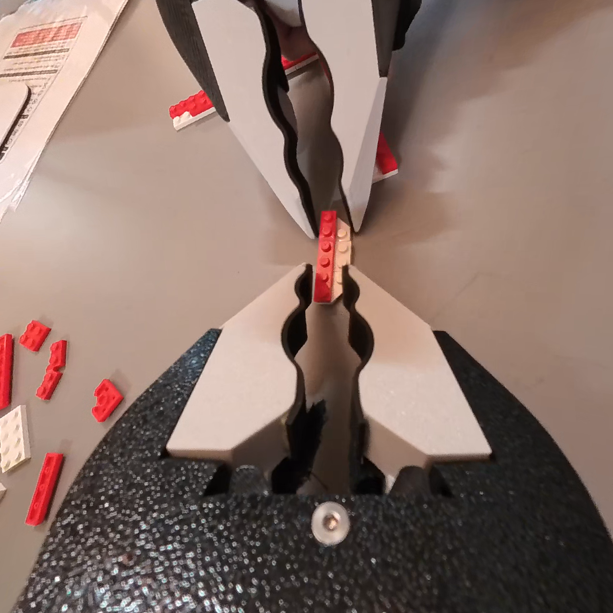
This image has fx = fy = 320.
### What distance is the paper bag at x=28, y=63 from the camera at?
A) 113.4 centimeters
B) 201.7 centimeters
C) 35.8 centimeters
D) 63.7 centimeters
C) 35.8 centimeters

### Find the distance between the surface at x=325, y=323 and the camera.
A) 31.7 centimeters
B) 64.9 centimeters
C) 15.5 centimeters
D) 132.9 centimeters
C) 15.5 centimeters

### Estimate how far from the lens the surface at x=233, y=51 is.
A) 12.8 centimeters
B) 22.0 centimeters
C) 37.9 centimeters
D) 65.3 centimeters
A) 12.8 centimeters

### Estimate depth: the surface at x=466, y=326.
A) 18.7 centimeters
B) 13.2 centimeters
B) 13.2 centimeters

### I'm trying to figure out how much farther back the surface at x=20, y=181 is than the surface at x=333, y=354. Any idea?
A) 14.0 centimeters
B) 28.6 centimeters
A) 14.0 centimeters

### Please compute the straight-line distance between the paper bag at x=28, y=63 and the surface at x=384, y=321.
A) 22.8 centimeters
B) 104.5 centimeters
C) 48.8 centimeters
C) 48.8 centimeters

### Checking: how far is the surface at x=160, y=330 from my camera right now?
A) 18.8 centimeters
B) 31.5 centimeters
A) 18.8 centimeters

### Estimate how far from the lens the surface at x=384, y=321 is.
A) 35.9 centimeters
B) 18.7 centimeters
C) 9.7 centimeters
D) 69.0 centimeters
C) 9.7 centimeters

